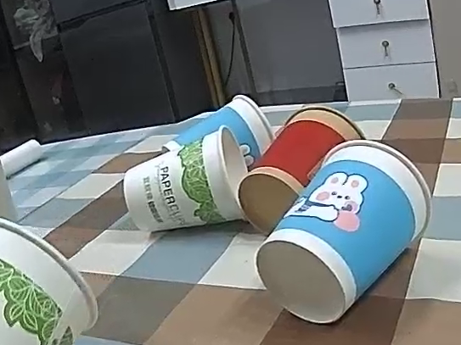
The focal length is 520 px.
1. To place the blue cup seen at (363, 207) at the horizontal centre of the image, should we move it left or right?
Left.
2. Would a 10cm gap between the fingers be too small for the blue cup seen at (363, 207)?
No.
